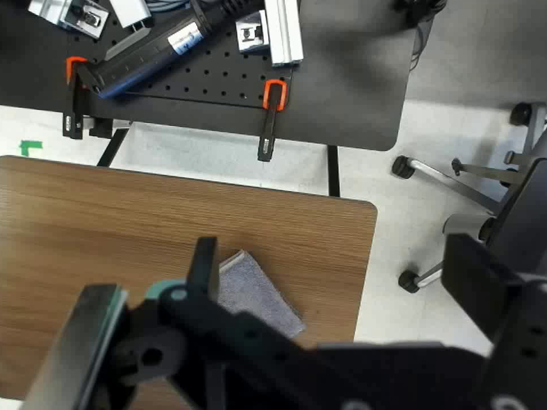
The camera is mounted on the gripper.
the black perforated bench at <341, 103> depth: 61.9cm.
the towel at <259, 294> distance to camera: 67.1cm.
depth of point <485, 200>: 117.1cm.
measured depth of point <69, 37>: 60.5cm.
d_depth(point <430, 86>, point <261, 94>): 65.6cm.
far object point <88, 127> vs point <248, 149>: Point <248, 149>.
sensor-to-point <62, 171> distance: 67.4cm.
